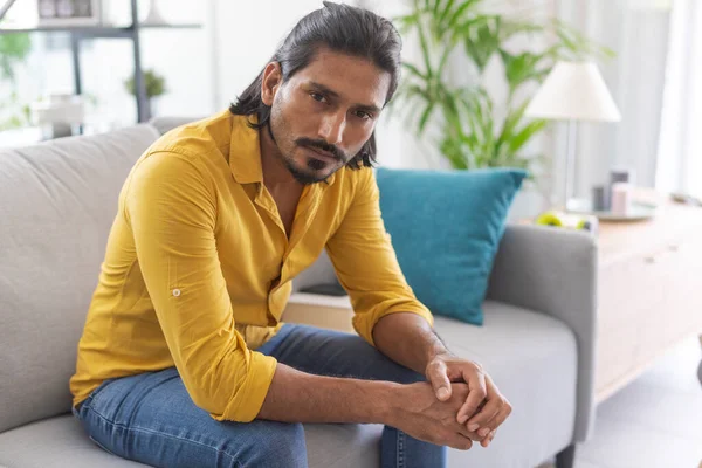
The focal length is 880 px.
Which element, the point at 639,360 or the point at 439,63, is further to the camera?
the point at 439,63

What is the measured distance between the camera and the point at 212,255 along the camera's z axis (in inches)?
55.0

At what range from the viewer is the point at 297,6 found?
163 inches

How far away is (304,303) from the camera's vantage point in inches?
80.7

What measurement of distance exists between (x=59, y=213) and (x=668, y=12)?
2626 millimetres

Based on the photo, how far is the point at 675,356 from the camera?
3.07 meters

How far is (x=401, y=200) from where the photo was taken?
2252 mm

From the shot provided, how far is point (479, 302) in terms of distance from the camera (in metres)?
2.16

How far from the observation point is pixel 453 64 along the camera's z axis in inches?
161

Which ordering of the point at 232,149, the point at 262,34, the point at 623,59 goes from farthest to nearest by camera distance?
the point at 262,34, the point at 623,59, the point at 232,149

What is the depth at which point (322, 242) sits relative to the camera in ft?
5.63

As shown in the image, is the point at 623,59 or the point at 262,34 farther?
the point at 262,34

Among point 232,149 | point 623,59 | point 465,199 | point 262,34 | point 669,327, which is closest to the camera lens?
point 232,149

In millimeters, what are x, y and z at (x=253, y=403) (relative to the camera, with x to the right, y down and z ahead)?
(-151, 262, 1370)

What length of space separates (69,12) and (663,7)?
7.30 ft

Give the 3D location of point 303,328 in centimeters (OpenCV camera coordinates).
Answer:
(-10, 19, 182)

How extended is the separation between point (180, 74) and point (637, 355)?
2.82 metres

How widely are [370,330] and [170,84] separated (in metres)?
3.03

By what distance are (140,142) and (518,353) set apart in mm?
962

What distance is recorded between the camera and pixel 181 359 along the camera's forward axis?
1.37 m

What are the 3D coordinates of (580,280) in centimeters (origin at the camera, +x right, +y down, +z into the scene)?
(56, 11, 216)

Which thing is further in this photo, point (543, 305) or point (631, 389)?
point (631, 389)

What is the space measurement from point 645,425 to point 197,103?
9.32 feet
